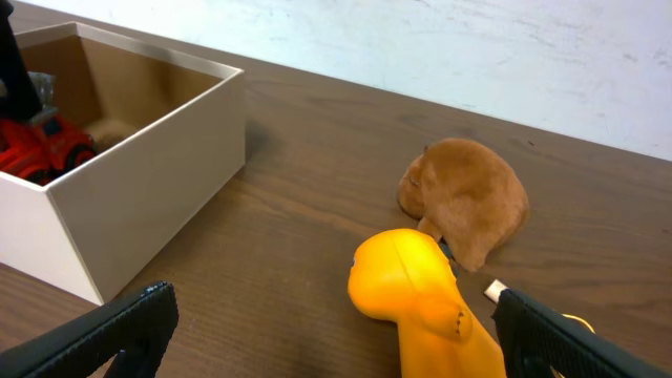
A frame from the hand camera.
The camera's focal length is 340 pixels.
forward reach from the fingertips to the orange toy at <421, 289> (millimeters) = 82
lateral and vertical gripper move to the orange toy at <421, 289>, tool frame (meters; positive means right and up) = [0.050, -0.063]
